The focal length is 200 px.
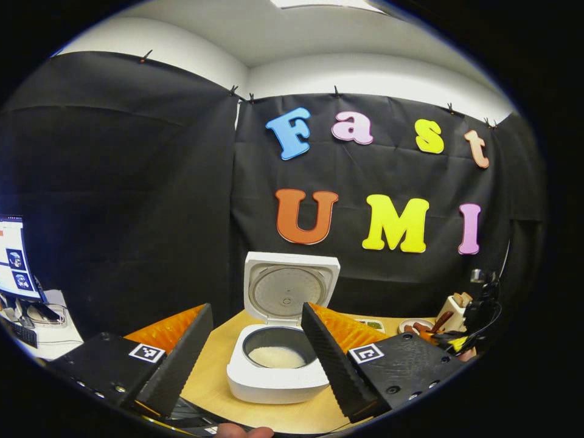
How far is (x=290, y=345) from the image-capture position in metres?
0.45

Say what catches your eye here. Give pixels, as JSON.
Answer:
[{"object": "monitor", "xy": [0, 255]}, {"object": "open cooker", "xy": [272, 384]}]

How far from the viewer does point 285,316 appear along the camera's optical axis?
476 mm

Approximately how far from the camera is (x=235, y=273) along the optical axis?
3.274 ft

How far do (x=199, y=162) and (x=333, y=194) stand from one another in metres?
0.66

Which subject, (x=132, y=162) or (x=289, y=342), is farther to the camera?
(x=132, y=162)

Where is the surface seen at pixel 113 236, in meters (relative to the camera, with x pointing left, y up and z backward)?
(0.652, -0.073, -0.488)

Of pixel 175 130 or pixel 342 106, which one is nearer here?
pixel 175 130

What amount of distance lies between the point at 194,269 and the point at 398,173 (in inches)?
44.08

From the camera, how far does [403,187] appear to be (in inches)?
32.52

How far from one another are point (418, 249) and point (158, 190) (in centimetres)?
121.0

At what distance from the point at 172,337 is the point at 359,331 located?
0.11 m

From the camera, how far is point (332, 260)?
0.43 meters

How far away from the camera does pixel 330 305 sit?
88.4cm

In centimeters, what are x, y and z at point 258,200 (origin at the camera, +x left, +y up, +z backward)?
(16.9, 10.9, -98.1)

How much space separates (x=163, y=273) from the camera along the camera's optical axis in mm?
682

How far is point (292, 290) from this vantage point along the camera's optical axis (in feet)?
1.48

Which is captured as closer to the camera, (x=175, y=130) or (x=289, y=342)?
(x=289, y=342)
